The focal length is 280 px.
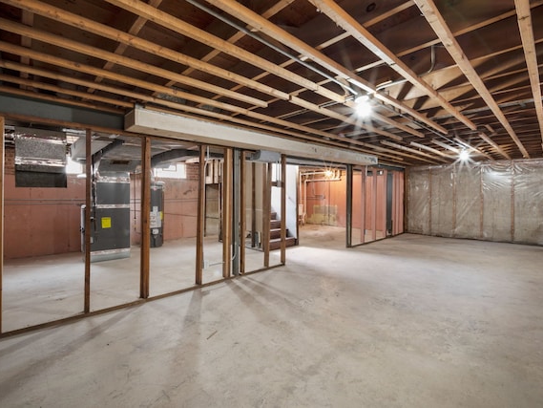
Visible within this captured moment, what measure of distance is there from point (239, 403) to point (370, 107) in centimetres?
269

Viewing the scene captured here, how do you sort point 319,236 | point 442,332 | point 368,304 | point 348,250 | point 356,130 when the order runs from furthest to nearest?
point 319,236 > point 348,250 > point 356,130 > point 368,304 > point 442,332

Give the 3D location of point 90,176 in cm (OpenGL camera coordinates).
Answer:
(-187, 29, -297)

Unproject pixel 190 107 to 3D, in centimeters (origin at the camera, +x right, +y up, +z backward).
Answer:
(-83, 99, -291)

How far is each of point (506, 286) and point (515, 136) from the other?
219 cm

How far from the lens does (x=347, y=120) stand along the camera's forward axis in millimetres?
3330

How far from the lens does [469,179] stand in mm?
7471

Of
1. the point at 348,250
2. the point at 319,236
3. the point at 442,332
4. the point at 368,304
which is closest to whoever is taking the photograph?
the point at 442,332

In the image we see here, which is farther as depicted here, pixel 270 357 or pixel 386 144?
pixel 386 144

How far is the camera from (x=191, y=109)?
2931mm

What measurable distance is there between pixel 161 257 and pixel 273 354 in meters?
4.16

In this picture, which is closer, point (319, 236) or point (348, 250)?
point (348, 250)

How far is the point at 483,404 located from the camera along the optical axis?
5.40ft

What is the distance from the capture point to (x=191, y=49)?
79.9 inches

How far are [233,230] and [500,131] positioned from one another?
4.37 metres

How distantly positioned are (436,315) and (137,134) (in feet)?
12.7

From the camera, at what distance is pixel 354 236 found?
8.40 m

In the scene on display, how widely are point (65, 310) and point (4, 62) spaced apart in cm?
245

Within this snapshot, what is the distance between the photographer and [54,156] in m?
2.94

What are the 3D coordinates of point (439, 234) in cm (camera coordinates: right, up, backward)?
(501, -91, -802)

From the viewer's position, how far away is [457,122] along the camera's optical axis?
3594mm

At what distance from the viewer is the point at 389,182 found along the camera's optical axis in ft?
26.6

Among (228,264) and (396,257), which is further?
(396,257)
